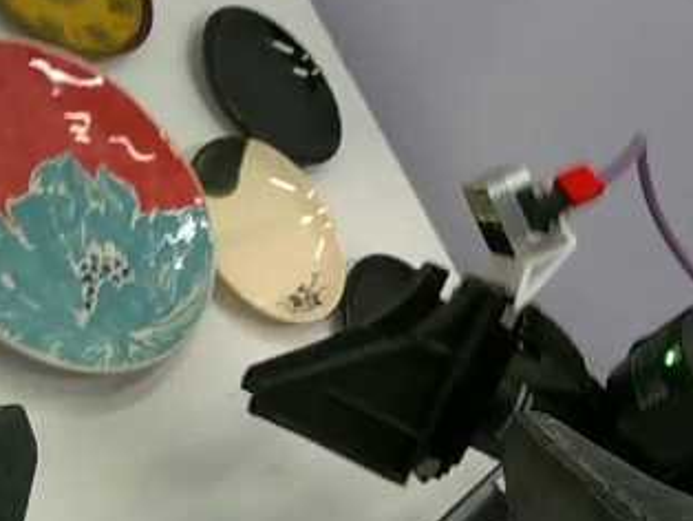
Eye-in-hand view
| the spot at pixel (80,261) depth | 0.506 metres. |
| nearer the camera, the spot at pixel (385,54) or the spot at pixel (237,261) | The spot at pixel (237,261). |
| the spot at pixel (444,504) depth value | 0.675 metres. |
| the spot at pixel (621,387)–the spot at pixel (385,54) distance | 0.577 metres. |
